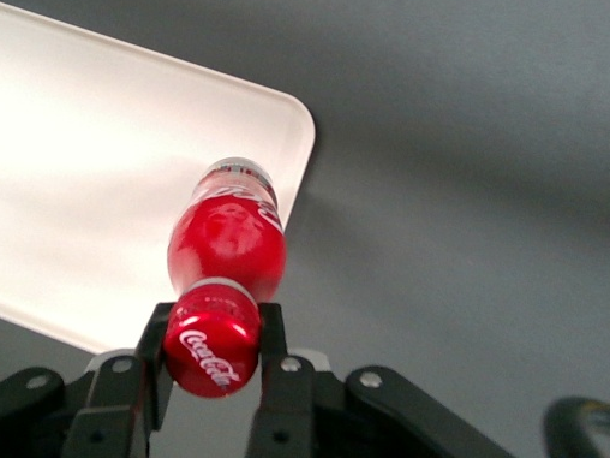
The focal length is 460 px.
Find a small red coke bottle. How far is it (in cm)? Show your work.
Location: (228, 244)
Opposite edges: (169, 262), (274, 292)
Apparent size = sqrt((274 - 169)^2 + (292 - 262)^2) = 109 px
Actual size ≈ 4.1 cm
Depth = focal length * actual size / apparent size = 460 * 4.1 / 109 = 17.3 cm
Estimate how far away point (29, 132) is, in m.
0.41
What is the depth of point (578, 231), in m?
0.38
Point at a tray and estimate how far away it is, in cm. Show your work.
Location: (41, 148)
Opposite edges: (31, 329), (123, 42)
Apparent size = sqrt((123 - 31)^2 + (329 - 42)^2) = 301 px
Actual size ≈ 26.6 cm
Depth = focal length * actual size / apparent size = 460 * 26.6 / 301 = 40.7 cm
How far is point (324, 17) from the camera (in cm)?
38.9
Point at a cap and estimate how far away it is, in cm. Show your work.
Location: (213, 332)
Opposite edges: (207, 397), (216, 278)
Apparent size = sqrt((216 - 207)^2 + (397 - 278)^2) = 119 px
Actual size ≈ 3.2 cm
Depth = focal length * actual size / apparent size = 460 * 3.2 / 119 = 12.4 cm
